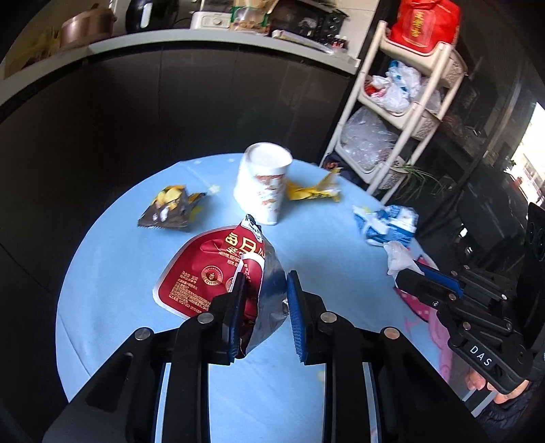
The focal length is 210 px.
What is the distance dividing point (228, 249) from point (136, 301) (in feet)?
0.408

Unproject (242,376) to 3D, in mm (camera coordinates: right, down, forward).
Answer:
(-22, 132, 153)

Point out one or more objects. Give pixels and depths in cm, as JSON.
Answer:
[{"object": "white paper cup", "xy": [262, 184], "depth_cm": 23.1}, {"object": "dark chip wrapper", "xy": [170, 208], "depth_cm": 20.7}, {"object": "round blue table", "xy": [119, 290], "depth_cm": 16.8}, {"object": "white shelf rack", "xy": [402, 102], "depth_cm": 53.5}]

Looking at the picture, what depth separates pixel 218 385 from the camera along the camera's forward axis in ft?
0.466

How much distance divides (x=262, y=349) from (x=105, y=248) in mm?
205

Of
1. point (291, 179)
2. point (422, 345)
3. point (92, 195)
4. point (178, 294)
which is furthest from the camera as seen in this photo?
point (92, 195)

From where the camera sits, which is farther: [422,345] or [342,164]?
[342,164]

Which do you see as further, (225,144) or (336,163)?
(225,144)

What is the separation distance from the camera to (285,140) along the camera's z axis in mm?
1077

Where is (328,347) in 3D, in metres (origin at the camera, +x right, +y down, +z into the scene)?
(0.023, 0.045, 0.068)

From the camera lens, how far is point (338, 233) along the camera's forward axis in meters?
0.291

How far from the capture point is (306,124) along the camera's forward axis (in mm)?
1031

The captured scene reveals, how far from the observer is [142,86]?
0.567m

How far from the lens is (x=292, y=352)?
177mm

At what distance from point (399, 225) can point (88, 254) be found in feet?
1.404

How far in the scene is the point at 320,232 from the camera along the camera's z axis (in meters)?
0.285

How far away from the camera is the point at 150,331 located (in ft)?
0.226

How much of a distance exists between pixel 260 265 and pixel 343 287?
163mm
